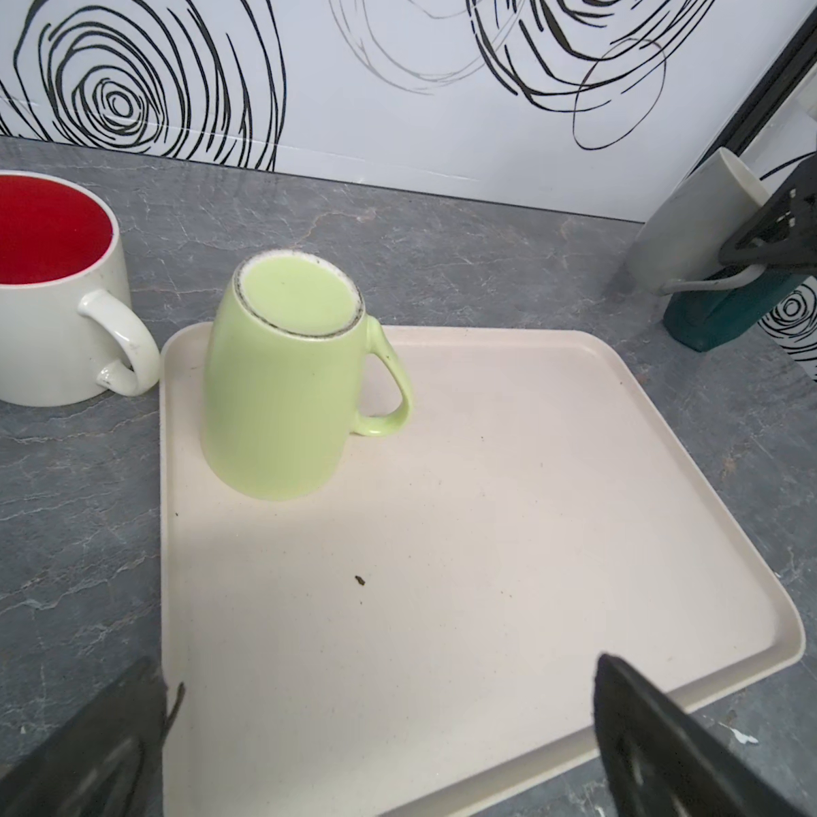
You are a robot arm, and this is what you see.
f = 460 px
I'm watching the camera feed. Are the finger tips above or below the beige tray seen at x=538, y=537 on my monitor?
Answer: Below
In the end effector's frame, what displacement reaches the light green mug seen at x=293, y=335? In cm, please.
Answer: Left by 3.6 cm, then up by 3.1 cm, then forward by 11.5 cm
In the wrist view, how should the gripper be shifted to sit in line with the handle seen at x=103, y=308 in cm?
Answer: Left by 13.0 cm, then up by 3.3 cm
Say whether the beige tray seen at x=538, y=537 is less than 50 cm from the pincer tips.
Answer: Yes
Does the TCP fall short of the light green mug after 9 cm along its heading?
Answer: Yes
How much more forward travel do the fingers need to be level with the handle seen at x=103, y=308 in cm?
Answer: ~14.9 cm
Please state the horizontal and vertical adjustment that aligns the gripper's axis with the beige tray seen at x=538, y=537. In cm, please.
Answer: Right by 10.0 cm, then down by 11.0 cm
